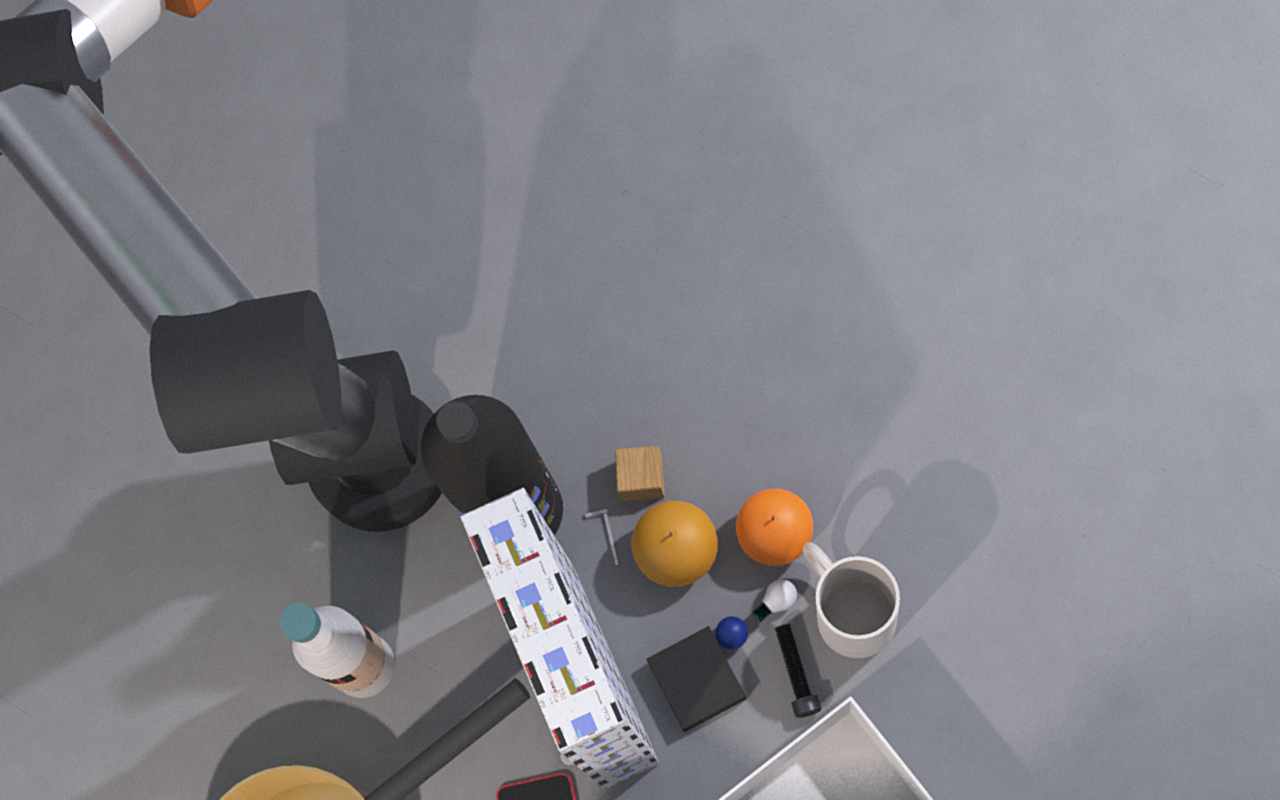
<question>Of the two, the surface at (629, 42) and the box at (559, 641), which is closest to the camera?</question>
<answer>the box at (559, 641)</answer>
<question>Is the surface at (170, 26) in excess of 3 m from the lens? Yes or no?</question>
<answer>no</answer>
<question>How far back is the mug at (854, 603) relative to the surface at (207, 362), as seen by the camera?</question>
<answer>0.42 m</answer>
<question>What distance is the cube at (639, 473) from the camera at?</question>
<answer>1.84 m</answer>
<question>Tell me the distance from the viewpoint to the surface at (155, 421).</question>
<answer>1.94 m</answer>
<question>Say how far the cube at (639, 473) is from the box at (559, 641).</question>
<answer>0.33 m</answer>
